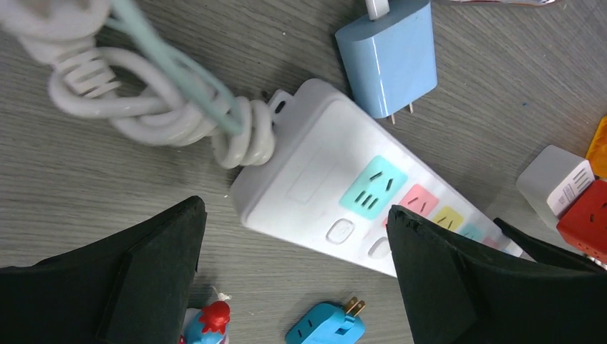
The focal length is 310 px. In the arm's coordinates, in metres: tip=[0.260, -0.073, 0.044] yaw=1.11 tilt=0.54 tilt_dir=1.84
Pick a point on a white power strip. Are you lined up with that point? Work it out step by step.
White power strip: pixel (315, 198)
Where the gripper would land: (296, 210)
Offset right in the picture: about 0.010 m
Offset up in the picture: about 0.004 m
Picture right, in the arm's axes = (cos(yaw), sin(yaw)) = (cos(1.11), sin(1.11)) = (0.445, 0.896)
Picture up, in the arm's axes = (-sin(yaw), cos(yaw)) = (-0.896, 0.445)
Move = offset right * picture right + offset up * picture up = 0.010 * (0.445, 0.896) + 0.004 * (-0.896, 0.445) = (0.001, 0.011) m
New position = tip + move = (0.260, -0.073) + (0.001, 0.011) = (0.261, -0.062) m
Length of the move = sqrt(0.001^2 + 0.011^2) = 0.011 m
Lined up (within 0.02 m)? 0.011 < 0.02, so yes
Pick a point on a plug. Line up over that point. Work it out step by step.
Plug: pixel (384, 42)
Where the gripper would land: (296, 210)
Offset right in the picture: about 0.045 m
Offset up in the picture: about 0.073 m
Picture right, in the arm's axes = (cos(yaw), sin(yaw)) = (cos(1.11), sin(1.11)) = (0.445, 0.896)
Picture up, in the arm's axes = (-sin(yaw), cos(yaw)) = (-0.896, 0.445)
Move = offset right * picture right + offset up * picture up = 0.045 * (0.445, 0.896) + 0.073 * (-0.896, 0.445) = (-0.045, 0.073) m
New position = tip + move = (0.260, -0.073) + (-0.045, 0.073) = (0.215, 0.000) m
Length of the move = sqrt((-0.045)^2 + 0.073^2) = 0.086 m
Lined up before the move (within 0.02 m)? 0.086 >= 0.02, so no
